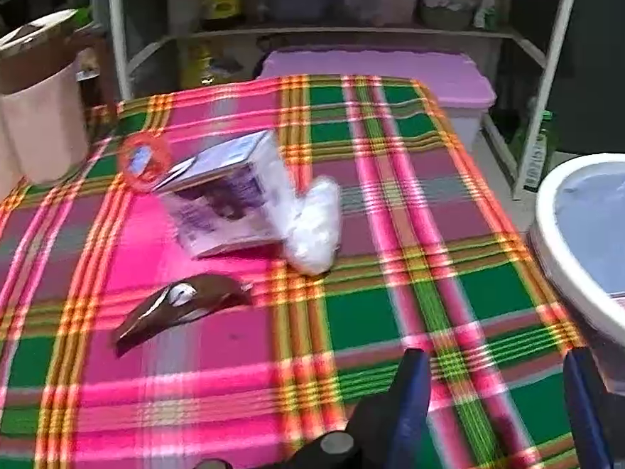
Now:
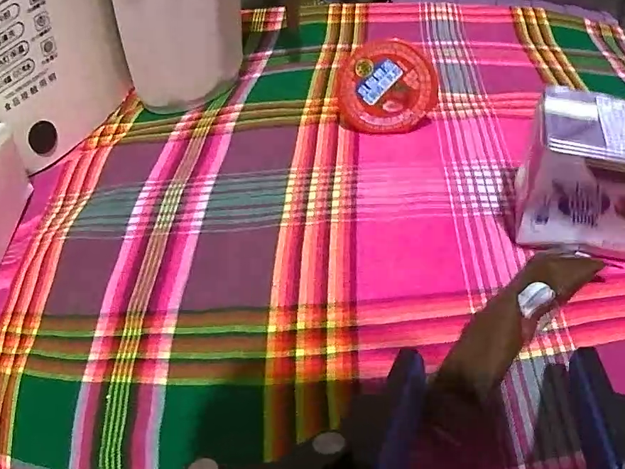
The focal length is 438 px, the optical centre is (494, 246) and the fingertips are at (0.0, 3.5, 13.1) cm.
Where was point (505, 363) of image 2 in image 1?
[139, 329]
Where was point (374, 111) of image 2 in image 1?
[140, 179]
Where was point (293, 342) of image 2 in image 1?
[73, 314]
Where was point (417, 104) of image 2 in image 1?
[162, 172]
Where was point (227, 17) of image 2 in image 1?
[71, 122]
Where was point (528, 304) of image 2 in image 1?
[178, 298]
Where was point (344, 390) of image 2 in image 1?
[86, 336]
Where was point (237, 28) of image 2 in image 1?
[81, 127]
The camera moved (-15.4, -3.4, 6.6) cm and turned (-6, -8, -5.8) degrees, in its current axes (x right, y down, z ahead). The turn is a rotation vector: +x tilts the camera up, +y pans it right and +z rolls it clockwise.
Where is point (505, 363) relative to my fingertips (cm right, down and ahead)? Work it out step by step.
In image 1: (139, 329)
Lens distortion: too large to triangulate
Estimated depth ≈ 13.2 cm
Right of the camera = (x - centre x) * depth / focal length = (505 - 494) * 13.2 / 438 = 0.3 cm
Down from the camera = (y - centre y) * depth / focal length = (363 - 246) * 13.2 / 438 = 3.5 cm
From the fingertips = (right, down, depth) - fingertips = (0.3, 3.5, 13.2) - (0.0, 3.5, 13.1) = (0.3, 0.0, 0.1) cm
Between the fingers? yes
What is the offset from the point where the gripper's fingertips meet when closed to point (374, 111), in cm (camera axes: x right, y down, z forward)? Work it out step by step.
In image 1: (140, 179)
Lens distortion: too large to triangulate
Estimated depth ≈ 19.2 cm
Right of the camera ≈ -5.6 cm
Down from the camera ≈ -6.3 cm
From the fingertips = (right, down, depth) - fingertips = (-5.6, -6.3, 19.2) - (0.0, 3.5, 13.1) = (-5.6, -9.8, 6.1) cm
Between the fingers? no
